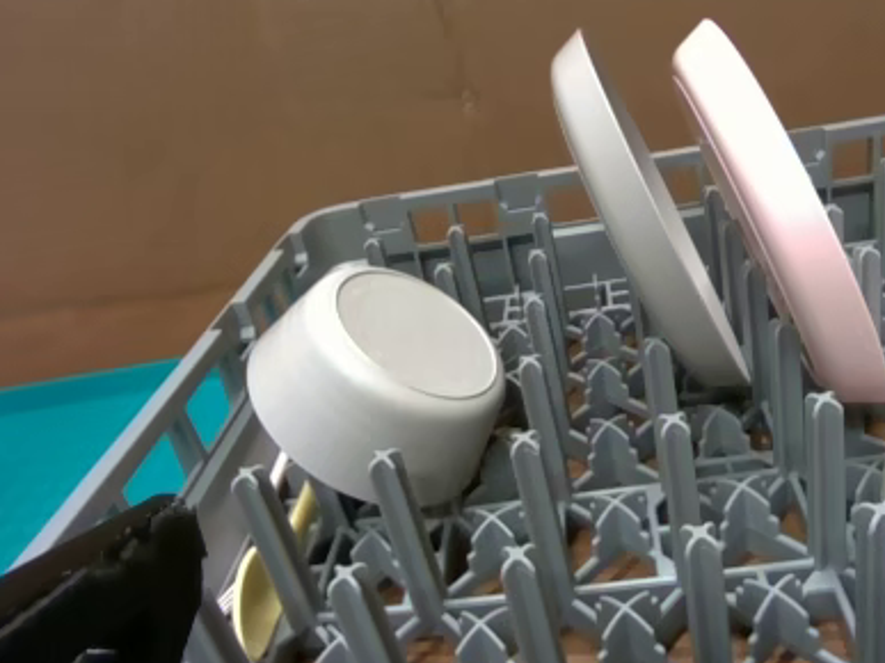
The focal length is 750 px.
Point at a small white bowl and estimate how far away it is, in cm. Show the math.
Position in the image: (373, 366)
Edge pixels: (296, 302), (471, 476)
Size in pixels = √((471 - 296)² + (476 - 302)²) = 247 px
Real size ≈ 10.7 cm
Distance = focal length · real size / size in pixels = 750 · 10.7 / 247 = 32.5 cm
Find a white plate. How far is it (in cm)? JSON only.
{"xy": [652, 243], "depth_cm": 27.4}
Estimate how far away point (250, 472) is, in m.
0.269
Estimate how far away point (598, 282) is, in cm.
50.9
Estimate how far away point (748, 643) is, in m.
0.270
